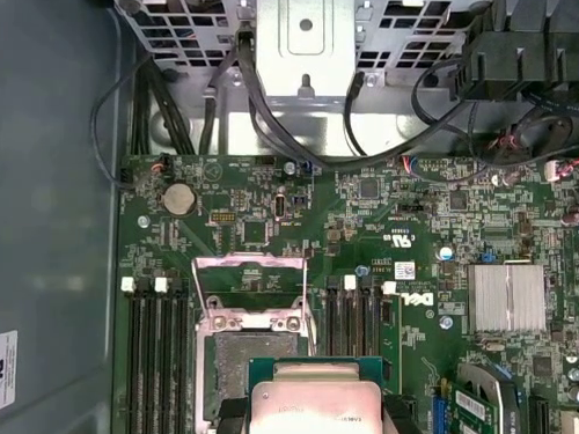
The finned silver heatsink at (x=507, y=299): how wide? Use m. Roughly 0.047m.
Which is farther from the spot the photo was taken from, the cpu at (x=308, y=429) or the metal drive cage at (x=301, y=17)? The metal drive cage.
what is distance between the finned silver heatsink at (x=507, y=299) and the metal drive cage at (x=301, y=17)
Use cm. Roughly 20.4cm.
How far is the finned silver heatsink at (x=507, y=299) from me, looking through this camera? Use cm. Roughly 28.3cm.
